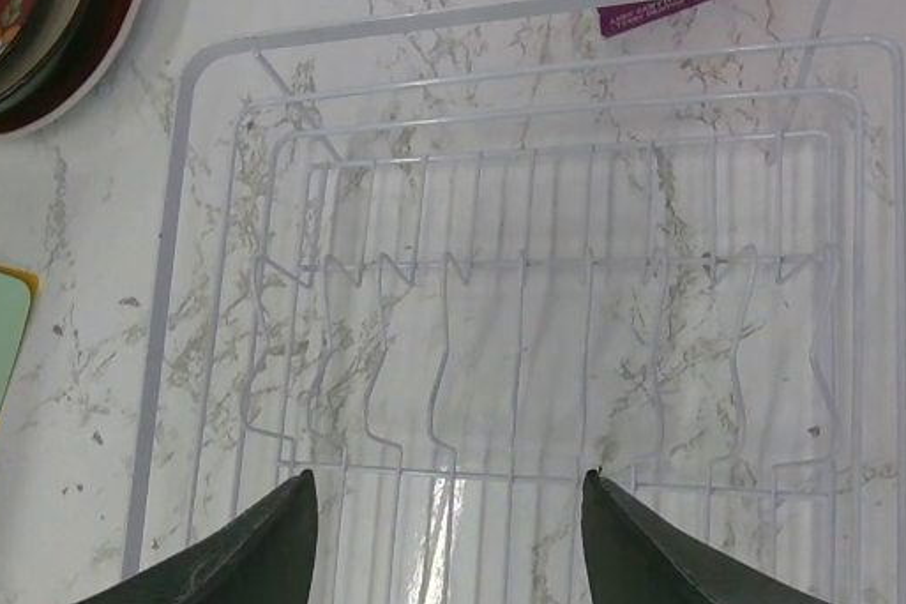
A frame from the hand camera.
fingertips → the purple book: 327 millimeters
